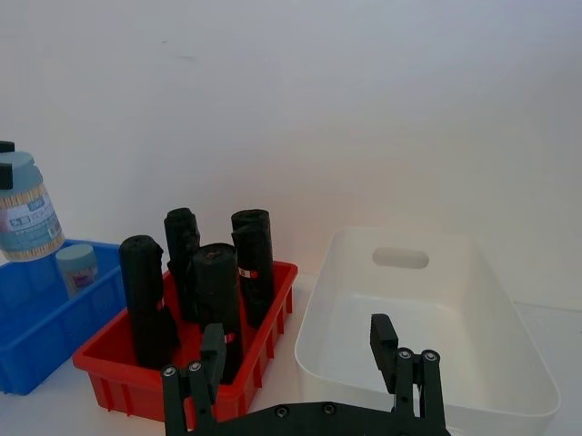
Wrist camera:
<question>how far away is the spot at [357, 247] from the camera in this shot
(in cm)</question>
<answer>approx. 53.2 centimetres</answer>
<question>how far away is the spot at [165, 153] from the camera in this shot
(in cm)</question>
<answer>approx. 61.8 centimetres</answer>
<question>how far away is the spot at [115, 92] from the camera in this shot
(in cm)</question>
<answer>approx. 59.9 centimetres</answer>
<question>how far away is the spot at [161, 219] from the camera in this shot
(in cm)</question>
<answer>approx. 67.3 centimetres</answer>
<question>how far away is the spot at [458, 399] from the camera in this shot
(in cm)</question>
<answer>approx. 37.8 centimetres</answer>
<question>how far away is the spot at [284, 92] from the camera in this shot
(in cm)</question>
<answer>approx. 52.3 centimetres</answer>
